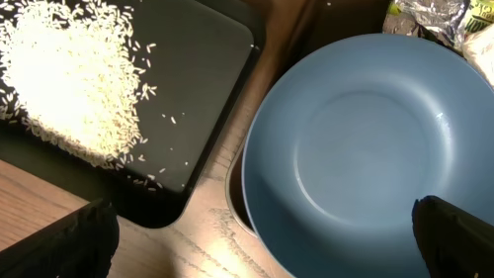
distance, fingertips to the black tray at 205,28:
21 centimeters
forward gap from the gripper tips along the approach axis to the blue plate at 380,131:
17 centimeters
L/R offset from the fingertips to the blue plate at 380,131:
right by 10 centimeters
